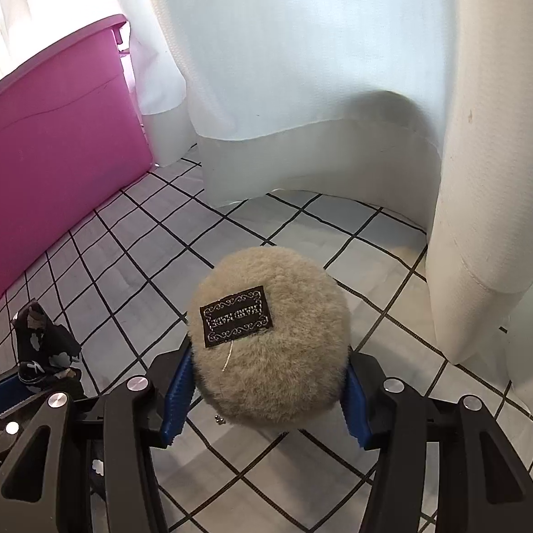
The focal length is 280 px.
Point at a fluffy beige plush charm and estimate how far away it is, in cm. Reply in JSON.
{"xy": [268, 320], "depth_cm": 8.9}
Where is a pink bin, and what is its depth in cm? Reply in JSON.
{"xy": [36, 183], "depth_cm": 19.7}
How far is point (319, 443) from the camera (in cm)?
11.5
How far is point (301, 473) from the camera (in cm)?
10.7
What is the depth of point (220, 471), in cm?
11.2
